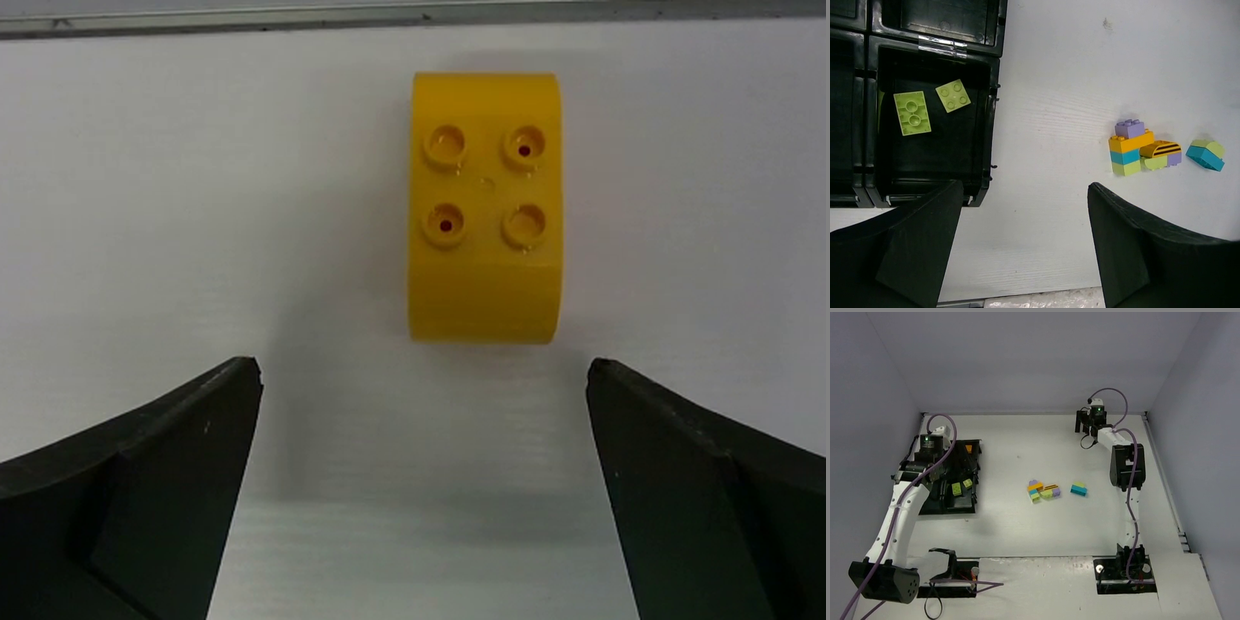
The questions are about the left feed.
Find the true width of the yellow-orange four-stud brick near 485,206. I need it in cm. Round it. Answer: approx. 3 centimeters
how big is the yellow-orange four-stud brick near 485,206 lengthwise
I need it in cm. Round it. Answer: approx. 6 centimeters
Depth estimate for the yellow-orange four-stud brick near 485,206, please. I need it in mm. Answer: approx. 126 millimeters
